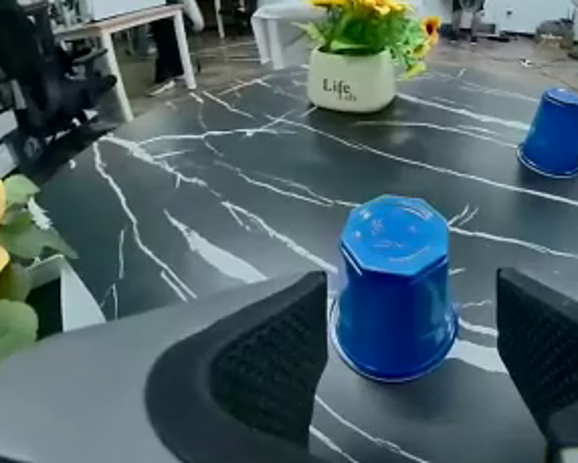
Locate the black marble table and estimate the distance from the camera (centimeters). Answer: x=235, y=201, 29.5 cm
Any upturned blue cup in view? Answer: yes
